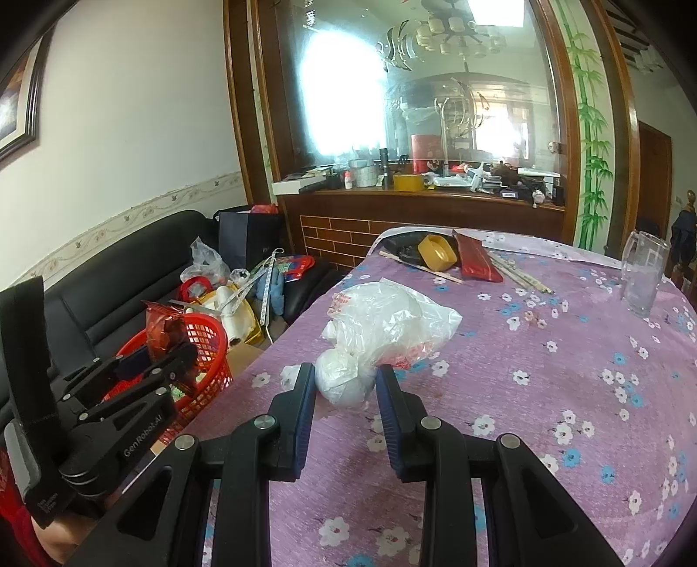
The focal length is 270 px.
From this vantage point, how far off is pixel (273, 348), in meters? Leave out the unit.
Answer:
0.349
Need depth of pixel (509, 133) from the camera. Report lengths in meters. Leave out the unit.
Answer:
0.672
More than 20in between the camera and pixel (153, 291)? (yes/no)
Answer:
yes
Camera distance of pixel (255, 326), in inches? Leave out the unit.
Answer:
32.1
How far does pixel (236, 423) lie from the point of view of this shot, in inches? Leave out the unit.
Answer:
9.4
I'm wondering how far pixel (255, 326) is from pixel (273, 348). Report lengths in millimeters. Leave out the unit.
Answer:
502
